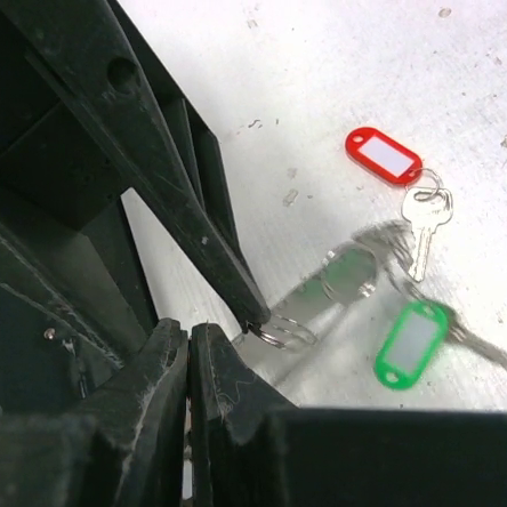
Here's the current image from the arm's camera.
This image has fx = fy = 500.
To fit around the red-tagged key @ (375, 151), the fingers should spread 2.2 cm.
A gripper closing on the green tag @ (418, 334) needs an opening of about 2.2 cm.
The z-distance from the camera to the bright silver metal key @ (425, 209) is 27.1 cm.
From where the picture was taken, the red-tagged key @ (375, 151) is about 28.9 cm away.
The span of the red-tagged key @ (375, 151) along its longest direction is 4.8 cm.
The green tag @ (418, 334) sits 25.3 cm from the camera.
